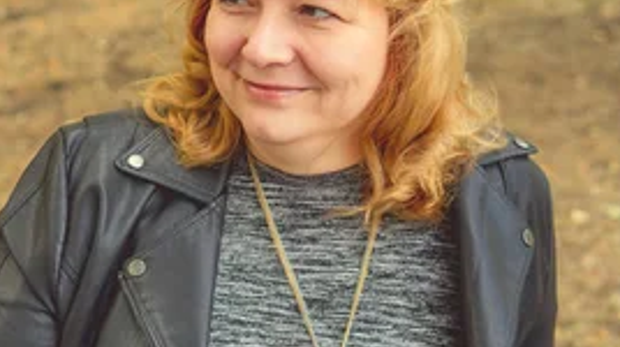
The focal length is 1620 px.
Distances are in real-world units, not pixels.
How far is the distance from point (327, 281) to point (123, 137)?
1.12ft

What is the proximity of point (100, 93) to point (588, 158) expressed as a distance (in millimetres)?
2198

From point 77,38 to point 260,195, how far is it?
610 centimetres

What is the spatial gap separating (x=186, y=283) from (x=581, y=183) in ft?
14.1

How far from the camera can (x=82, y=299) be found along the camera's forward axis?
212 centimetres

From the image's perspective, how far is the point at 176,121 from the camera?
2.24 m

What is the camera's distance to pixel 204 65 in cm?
229

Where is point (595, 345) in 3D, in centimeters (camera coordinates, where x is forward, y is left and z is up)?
(501, -87, -53)

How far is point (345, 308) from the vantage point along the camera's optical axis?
218cm

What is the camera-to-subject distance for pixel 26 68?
7728mm

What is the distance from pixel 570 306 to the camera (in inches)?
208

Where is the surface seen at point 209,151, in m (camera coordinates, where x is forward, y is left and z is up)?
(2.20, 0.14, 0.03)

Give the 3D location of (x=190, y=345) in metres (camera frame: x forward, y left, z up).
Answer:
(2.12, 0.16, -0.23)

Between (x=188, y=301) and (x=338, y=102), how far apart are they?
12.9 inches

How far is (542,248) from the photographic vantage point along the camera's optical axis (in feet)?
7.58

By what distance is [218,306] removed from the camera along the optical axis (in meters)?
2.17

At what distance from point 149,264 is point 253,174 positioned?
0.68ft

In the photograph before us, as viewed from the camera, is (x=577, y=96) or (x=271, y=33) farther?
(x=577, y=96)

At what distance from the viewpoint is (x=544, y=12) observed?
8.64 meters

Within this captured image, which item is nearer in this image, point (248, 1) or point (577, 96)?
point (248, 1)

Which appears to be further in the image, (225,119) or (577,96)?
(577,96)
